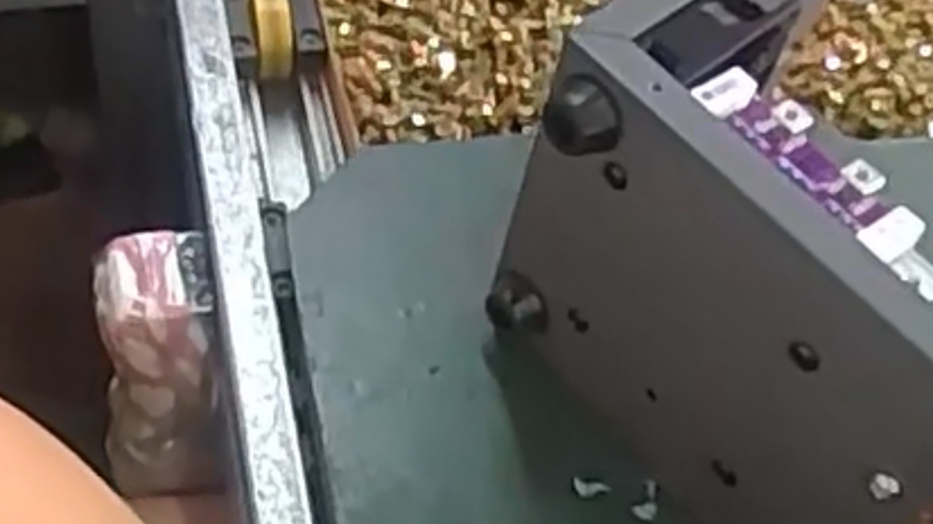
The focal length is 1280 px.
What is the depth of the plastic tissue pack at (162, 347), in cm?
60.0
